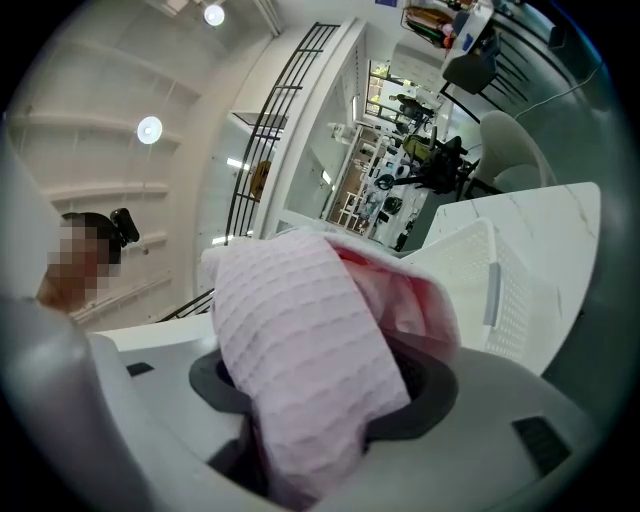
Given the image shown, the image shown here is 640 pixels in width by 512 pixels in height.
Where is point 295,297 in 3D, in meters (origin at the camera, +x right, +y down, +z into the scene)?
(-0.017, 0.033, 0.109)

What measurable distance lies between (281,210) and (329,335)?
3.050 meters

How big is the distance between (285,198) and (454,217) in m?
2.775

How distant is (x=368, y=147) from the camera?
92.29 inches

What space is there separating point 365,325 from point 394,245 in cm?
337.9

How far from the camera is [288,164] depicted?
2630 millimetres

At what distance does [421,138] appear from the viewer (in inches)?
59.22

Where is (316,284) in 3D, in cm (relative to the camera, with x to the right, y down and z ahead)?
(-0.1, 2.3, 11.2)

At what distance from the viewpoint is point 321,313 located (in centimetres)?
10.7

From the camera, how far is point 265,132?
2764 millimetres

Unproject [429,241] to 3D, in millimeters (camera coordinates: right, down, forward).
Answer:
(570, -63, 671)

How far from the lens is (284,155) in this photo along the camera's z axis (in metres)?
2.547

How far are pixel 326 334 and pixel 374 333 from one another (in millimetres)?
40

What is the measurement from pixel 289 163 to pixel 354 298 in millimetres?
3125

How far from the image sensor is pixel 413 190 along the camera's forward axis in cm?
260.2

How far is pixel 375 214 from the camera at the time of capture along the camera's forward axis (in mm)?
2526

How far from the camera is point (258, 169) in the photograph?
3143 millimetres
